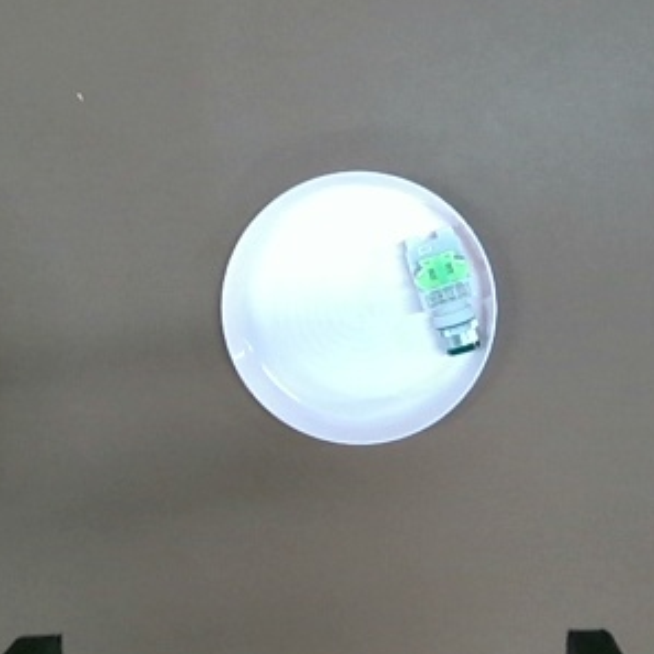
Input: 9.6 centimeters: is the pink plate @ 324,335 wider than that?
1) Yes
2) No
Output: 1)
